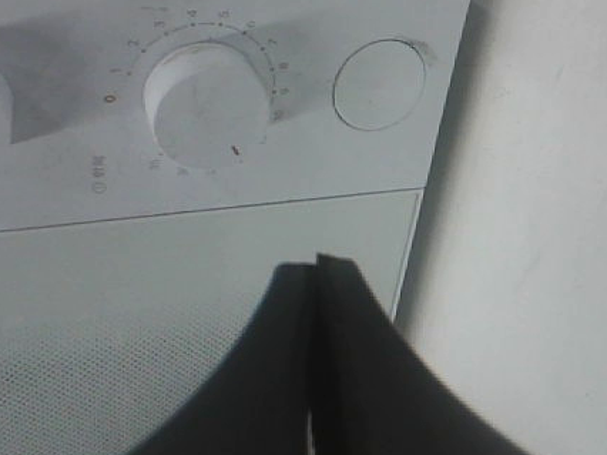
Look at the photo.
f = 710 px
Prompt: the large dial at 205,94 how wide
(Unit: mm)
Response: 36 millimetres

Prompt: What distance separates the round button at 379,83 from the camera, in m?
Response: 0.250 metres

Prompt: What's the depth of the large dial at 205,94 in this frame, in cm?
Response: 21.1 centimetres

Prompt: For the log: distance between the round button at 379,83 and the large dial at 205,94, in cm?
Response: 6.8 centimetres

